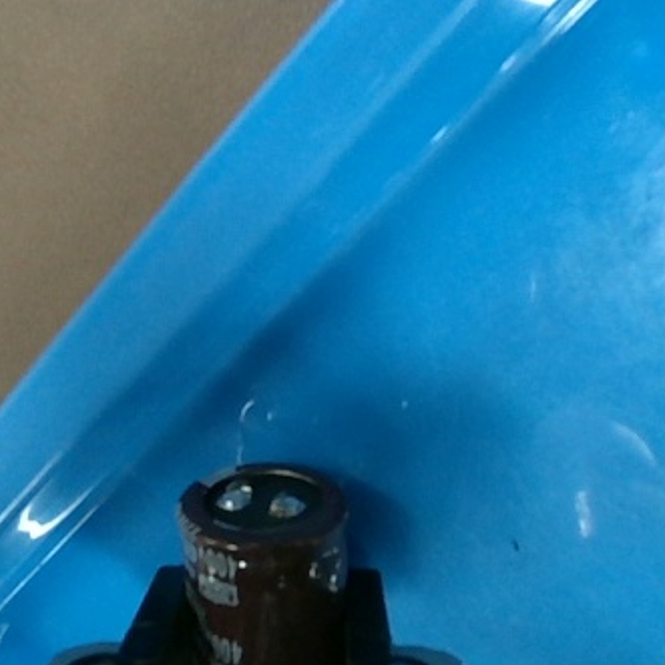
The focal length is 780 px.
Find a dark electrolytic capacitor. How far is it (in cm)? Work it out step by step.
Position in the image: (262, 527)
Endpoints: (197, 641), (344, 641)
Apparent span = 344 - 197 = 147 px
Physical span ≈ 2.6 cm
Distance from the camera = focal length × physical span / apparent span = 780 × 2.6 / 147 = 13.8 cm
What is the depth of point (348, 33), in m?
0.095
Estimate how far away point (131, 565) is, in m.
0.165
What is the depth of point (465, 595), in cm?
15.5
